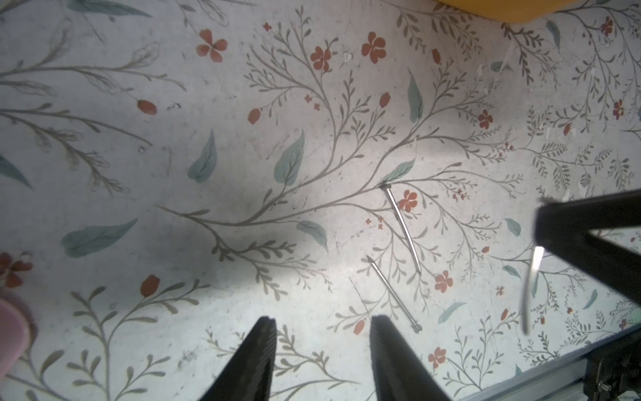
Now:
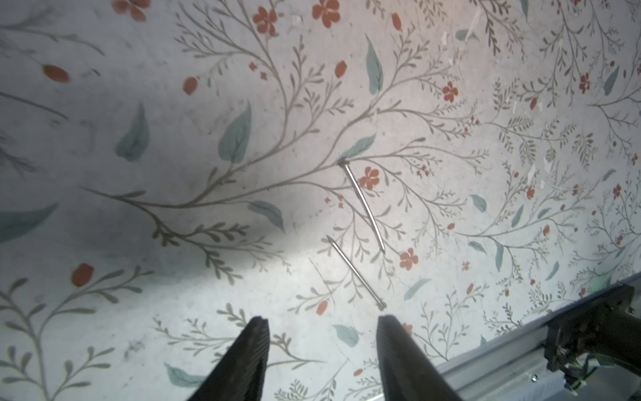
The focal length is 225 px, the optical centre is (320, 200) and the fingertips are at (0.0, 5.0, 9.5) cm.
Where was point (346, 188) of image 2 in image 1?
[386, 210]
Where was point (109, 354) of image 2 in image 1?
[165, 362]
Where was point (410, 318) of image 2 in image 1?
[443, 342]
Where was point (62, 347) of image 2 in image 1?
[126, 353]
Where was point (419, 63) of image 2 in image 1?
[456, 93]
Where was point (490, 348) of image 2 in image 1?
[525, 380]
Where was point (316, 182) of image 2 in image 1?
[359, 204]
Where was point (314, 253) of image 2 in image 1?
[354, 272]
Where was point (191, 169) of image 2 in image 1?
[249, 190]
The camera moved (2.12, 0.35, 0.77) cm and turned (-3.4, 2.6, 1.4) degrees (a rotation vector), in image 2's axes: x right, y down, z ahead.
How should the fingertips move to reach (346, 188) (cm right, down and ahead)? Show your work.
In image 1: (386, 210)
Lens distortion: small
Corrected for the turn = (386, 210) rotated by (3.4, -2.6, -1.4) degrees = (375, 195)
Disparity in x = 375 - 346 = 29 px
Pixels from centre = 375 - 320 = 55 px
Depth = (focal length · move right - pixels from centre · move ahead) / disparity = (225 · 2.12 - 55 · 0.77) / 29 = (477 - 42.35) / 29 = 434.65 / 29 = 15.0 cm
Right of the camera = (x - centre x) · depth / focal length = (346 - 320) · 15.0 / 225 = 1.7 cm
Down from the camera = (y - centre y) · depth / focal length = (188 - 200) · 15.0 / 225 = -0.8 cm
Offset = (right, down, depth) - fingertips = (1.7, -0.8, 15.0) - (0.0, 5.0, 9.5) = (1.7, -5.8, 5.5) cm
Would closing now pinch that exact spot? no
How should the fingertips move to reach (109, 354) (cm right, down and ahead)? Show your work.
In image 1: (165, 362)
Lens distortion: small
Corrected for the turn = (165, 362) rotated by (3.4, -2.6, -1.4) degrees = (160, 351)
Disparity in x = 160 - 109 = 51 px
Pixels from centre = 160 - 320 = -160 px
Depth = (focal length · move right - pixels from centre · move ahead) / disparity = (225 · 2.12 - (-160) · 0.77) / 51 = (477 - (-123.2)) / 51 = 600.2 / 51 = 11.8 cm
Right of the camera ≈ -11.1 cm
Down from the camera ≈ 7.6 cm
Offset = (right, down, depth) - fingertips = (-11.1, 7.6, 11.8) - (0.0, 5.0, 9.5) = (-11.1, 2.6, 2.3) cm
Would closing now pinch that exact spot? no
